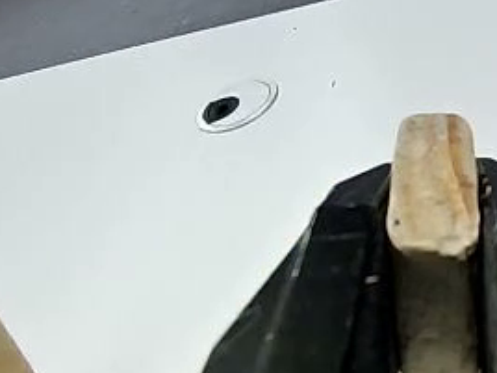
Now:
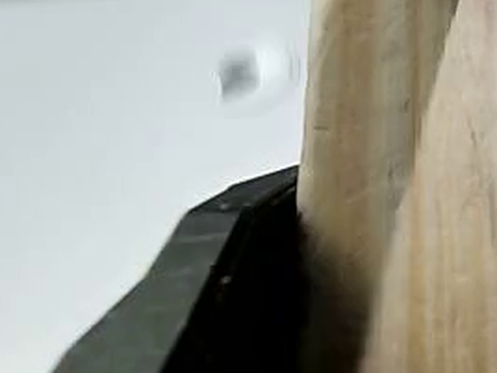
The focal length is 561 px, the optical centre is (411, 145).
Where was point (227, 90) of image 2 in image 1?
[211, 124]
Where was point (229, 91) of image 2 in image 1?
[218, 128]
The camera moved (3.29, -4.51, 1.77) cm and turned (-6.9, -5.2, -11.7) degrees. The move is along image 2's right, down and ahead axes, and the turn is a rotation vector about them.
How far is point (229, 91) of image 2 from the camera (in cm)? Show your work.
Match in image 1: (218, 128)
Lens distortion: small
With the camera's turn undone = (218, 128) rotated by (6.9, 5.2, 11.7) degrees = (285, 28)
Shift in y = 28 − 91 = -63 px
Pixels from centre = 28 − 145 = -117 px
Depth = (focal length × move down − pixels from centre × move ahead) ÷ shift = (561 × (-4.51) − (-117) × 1.77) ÷ (-63) = (-2530.11 − (-207.09)) ÷ (-63) = -2323.02 ÷ (-63) = 36.9 cm
